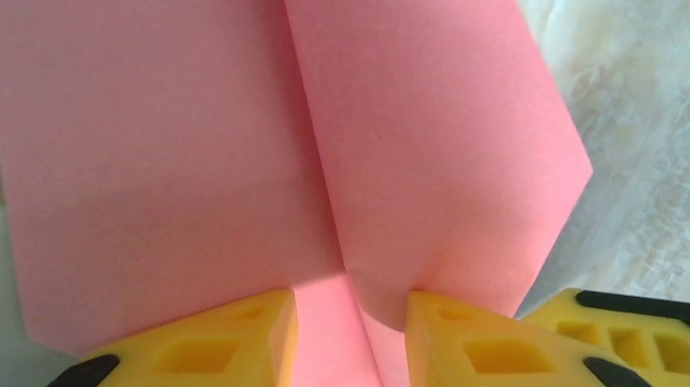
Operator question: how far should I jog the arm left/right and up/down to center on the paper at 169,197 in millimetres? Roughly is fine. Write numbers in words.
twenty-seven millimetres left, then thirty-six millimetres up

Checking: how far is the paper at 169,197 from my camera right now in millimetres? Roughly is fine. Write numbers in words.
sixty-seven millimetres

